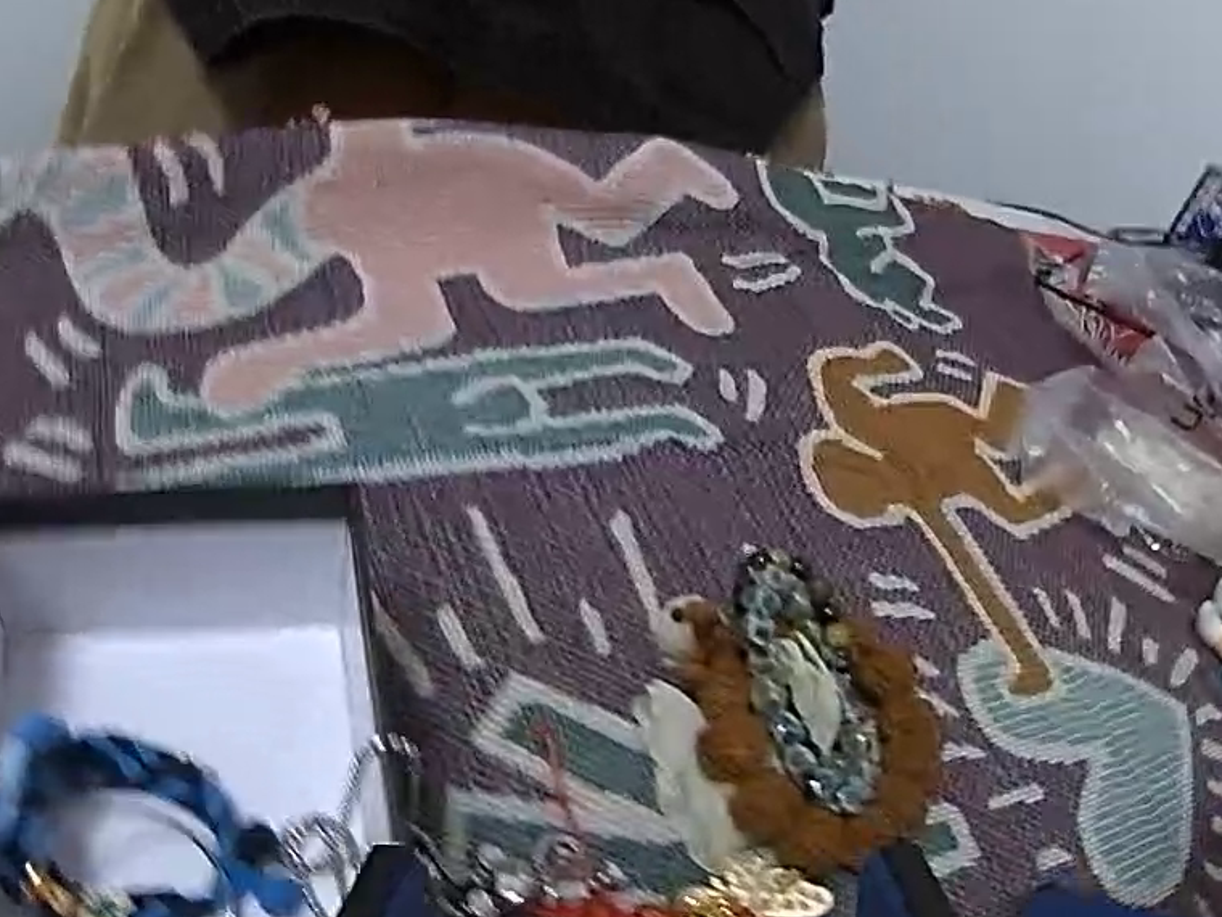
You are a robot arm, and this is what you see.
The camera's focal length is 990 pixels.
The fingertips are 11 centimeters off the table.
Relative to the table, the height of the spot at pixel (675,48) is 3 centimeters.
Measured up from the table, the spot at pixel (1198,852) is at 0 centimeters.
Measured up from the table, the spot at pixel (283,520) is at 5 centimeters.
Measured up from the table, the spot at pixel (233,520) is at 5 centimeters.
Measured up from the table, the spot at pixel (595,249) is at 0 centimeters.
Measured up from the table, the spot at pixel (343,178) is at 2 centimeters.
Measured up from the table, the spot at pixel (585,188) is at 2 centimeters.
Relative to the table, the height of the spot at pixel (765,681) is 3 centimeters.
